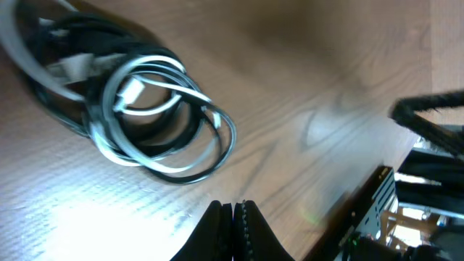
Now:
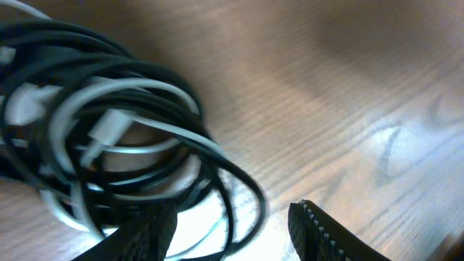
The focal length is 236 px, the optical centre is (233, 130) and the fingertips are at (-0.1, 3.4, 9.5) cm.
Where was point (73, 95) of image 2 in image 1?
[125, 63]
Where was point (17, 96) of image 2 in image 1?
[77, 60]
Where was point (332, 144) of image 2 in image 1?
[270, 119]
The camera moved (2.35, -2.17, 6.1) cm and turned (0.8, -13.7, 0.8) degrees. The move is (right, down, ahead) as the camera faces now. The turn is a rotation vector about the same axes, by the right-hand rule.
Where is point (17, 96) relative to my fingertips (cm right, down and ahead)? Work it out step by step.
Match in image 1: (77, 60)
Lens distortion: small
With the camera's turn undone = (77, 60) rotated by (-0.8, 13.7, -0.8) degrees = (148, 73)
Parallax in x = 148 − 17 = 131 px
Pixels from centre = 148 − 233 = -85 px
Depth = (focal length × move right − pixels from centre × move ahead) ÷ parallax = (236 × 2.35 − (-85) × 6.1) ÷ 131 = (554.6 − (-518.5)) ÷ 131 = 1073.1 ÷ 131 = 8.2 cm
Right of the camera = (x − centre x) × depth ÷ focal length = (17 − 233) × 8.2 ÷ 236 = -7.5 cm
Down from the camera = (y − centre y) × depth ÷ focal length = (96 − 130) × 8.2 ÷ 236 = -1.2 cm
From the fingertips = (right, down, depth) − fingertips = (-7.5, -1.2, 8.2) − (-0.1, 3.4, 9.5) = (-7.4, -4.6, -1.3) cm
Would the fingertips close on that exact spot? no
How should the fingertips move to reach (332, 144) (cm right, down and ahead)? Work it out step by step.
Match in image 1: (270, 119)
Lens distortion: small
With the camera's turn undone = (270, 119) rotated by (-0.8, 13.7, -0.8) degrees = (331, 121)
Parallax in y = 121 − 144 = -23 px
Pixels from centre = 121 − 130 = -9 px
Depth = (focal length × move down − pixels from centre × move ahead) ÷ parallax = (236 × (-2.17) − (-9) × 6.1) ÷ (-23) = (-512.12 − (-54.9)) ÷ (-23) = -457.22 ÷ (-23) = 19.9 cm
Right of the camera = (x − centre x) × depth ÷ focal length = (332 − 233) × 19.9 ÷ 236 = 8.3 cm
Down from the camera = (y − centre y) × depth ÷ focal length = (144 − 130) × 19.9 ÷ 236 = 1.2 cm
From the fingertips = (right, down, depth) − fingertips = (8.3, 1.2, 19.9) − (-0.1, 3.4, 9.5) = (8.4, -2.2, 10.4) cm
Would the fingertips close on that exact spot? no
